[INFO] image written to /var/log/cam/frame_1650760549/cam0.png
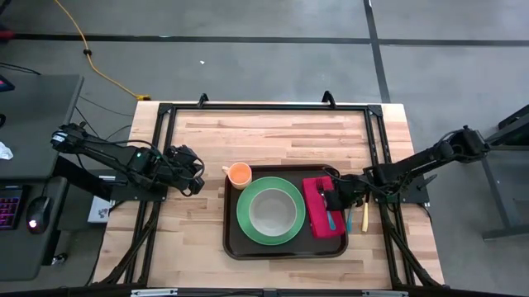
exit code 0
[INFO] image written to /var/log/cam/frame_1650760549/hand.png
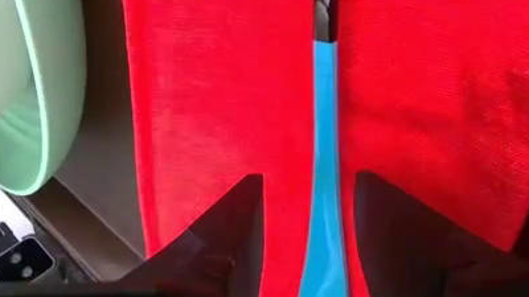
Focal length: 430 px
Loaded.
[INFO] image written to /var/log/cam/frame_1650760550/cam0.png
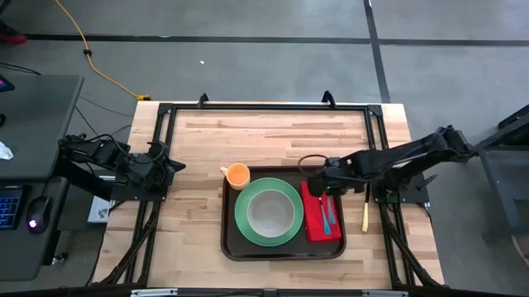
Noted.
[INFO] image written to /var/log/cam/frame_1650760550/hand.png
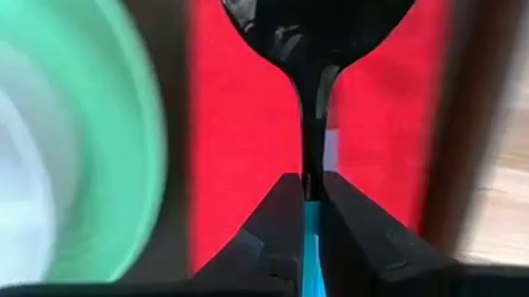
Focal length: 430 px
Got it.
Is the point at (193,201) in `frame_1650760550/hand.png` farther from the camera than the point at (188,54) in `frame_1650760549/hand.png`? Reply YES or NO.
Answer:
YES
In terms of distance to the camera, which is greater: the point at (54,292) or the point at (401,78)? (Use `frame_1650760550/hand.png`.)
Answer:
the point at (401,78)
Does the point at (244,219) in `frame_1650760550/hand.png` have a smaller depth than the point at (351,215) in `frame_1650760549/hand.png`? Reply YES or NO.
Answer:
NO
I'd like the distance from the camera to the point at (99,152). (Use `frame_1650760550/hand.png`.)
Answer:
9.7 in
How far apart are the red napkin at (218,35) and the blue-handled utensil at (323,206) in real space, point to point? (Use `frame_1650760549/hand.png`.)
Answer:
2.2 in
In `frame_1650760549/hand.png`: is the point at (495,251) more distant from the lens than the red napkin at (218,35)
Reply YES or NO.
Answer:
NO
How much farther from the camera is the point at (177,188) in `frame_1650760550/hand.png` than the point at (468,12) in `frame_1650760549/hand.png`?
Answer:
7.2 in
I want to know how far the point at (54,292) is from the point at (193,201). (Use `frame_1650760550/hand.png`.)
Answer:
8.7 in
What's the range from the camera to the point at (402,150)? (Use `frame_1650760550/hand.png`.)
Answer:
8.4 in
